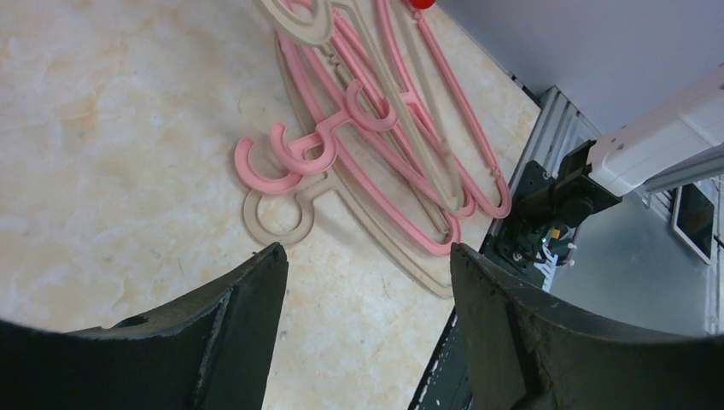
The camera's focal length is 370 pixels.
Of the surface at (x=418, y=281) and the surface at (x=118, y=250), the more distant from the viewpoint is the surface at (x=418, y=281).
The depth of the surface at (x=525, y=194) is 588 mm.
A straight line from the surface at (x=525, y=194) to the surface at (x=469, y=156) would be 112 mm long.
